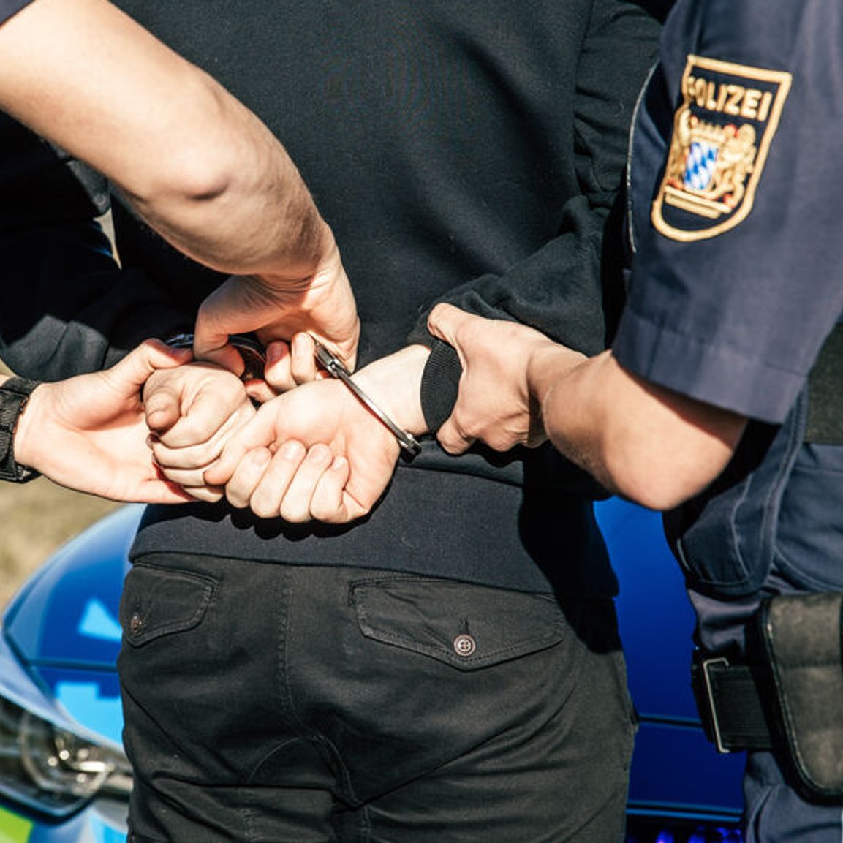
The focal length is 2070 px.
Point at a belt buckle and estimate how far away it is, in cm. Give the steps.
Location: (711, 701)
Edge pixels: (708, 659), (719, 752)
Apparent size = sqrt((719 - 708)^2 + (752 - 659)^2) = 94 px
True size ≈ 5.9 cm
Distance from the camera = focal length * true size / apparent size = 2070 * 5.9 / 94 = 129.9 cm
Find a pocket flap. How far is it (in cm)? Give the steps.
Location: (457, 620)
Edge pixels: (356, 607), (560, 632)
Apparent size = sqrt((560 - 356)^2 + (632 - 607)^2) = 206 px
True size ≈ 13.8 cm
Distance from the camera = focal length * true size / apparent size = 2070 * 13.8 / 206 = 138.7 cm
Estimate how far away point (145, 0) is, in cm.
146.7
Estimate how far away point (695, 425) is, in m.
1.197
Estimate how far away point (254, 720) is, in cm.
141.2
